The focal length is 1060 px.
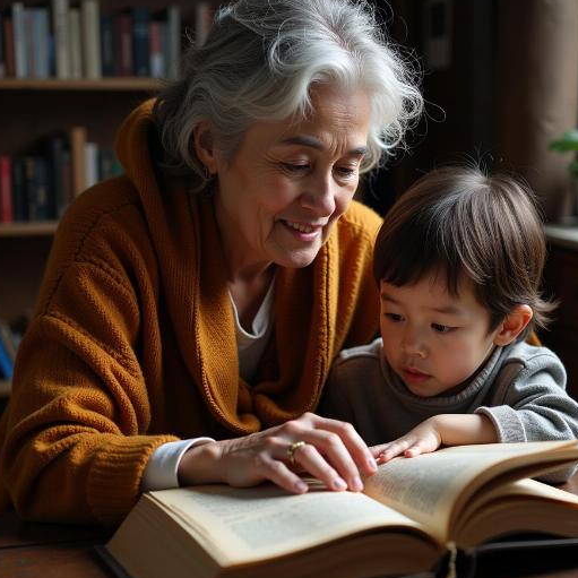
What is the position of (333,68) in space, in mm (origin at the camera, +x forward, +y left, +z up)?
(1443, -60, 301)

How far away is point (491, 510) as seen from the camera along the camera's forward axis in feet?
3.38

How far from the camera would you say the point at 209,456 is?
1210 millimetres

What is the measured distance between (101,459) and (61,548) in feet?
0.38

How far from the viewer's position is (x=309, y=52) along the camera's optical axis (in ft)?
4.72

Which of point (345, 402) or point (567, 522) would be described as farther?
point (345, 402)

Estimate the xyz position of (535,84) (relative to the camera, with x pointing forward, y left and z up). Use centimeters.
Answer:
(293, -69, 57)

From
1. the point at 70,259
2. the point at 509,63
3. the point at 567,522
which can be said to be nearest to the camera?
the point at 567,522

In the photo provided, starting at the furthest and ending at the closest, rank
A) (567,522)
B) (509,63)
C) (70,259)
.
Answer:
(509,63), (70,259), (567,522)

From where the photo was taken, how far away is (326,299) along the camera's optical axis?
5.49 feet

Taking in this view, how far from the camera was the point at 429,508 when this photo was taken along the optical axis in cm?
103

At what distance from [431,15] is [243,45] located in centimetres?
225

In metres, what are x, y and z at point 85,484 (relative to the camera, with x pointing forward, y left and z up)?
(1.23, 0.24, -0.23)

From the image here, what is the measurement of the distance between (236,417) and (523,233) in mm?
506

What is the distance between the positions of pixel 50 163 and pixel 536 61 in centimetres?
153

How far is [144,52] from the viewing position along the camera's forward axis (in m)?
3.40

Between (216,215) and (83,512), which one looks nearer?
(83,512)

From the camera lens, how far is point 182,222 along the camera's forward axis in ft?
5.21

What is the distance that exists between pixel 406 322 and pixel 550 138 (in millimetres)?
1673

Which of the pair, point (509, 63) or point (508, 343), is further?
point (509, 63)

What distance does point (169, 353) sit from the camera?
1587 millimetres

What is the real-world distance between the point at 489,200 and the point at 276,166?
308mm

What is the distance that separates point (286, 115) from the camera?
144 centimetres
